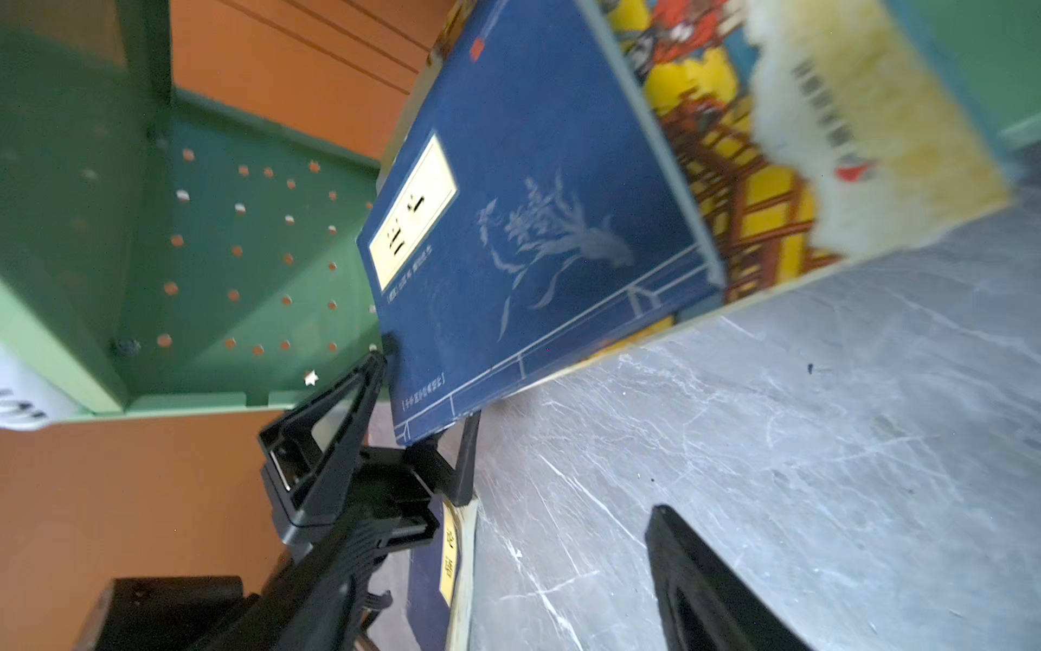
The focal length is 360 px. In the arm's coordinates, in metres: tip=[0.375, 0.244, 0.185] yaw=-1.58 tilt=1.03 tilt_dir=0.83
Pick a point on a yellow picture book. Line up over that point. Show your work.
Yellow picture book: at (760, 185)
Where the gripper would land: (755, 449)
Gap right in the picture ≈ 0.051 m
Gap up in the picture ≈ 0.079 m
Picture right, in the arm's axes = (cos(yaw), sin(yaw)) = (cos(-1.58), sin(-1.58)) = (-0.009, -1.000)
Picture up, in the arm's axes = (-sin(yaw), cos(yaw)) = (1.000, -0.009)
Move = gap right * picture right + gap up * picture up = 0.051 * (-0.009, -1.000) + 0.079 * (1.000, -0.009) = (0.079, -0.052) m
New position = tip + move = (0.375, 0.244) + (0.079, -0.052) = (0.454, 0.192) m
Distance to move = sqrt(0.079^2 + (-0.052)^2) = 0.095 m
Lined up before the move (within 0.02 m)? 0.095 >= 0.02, so no
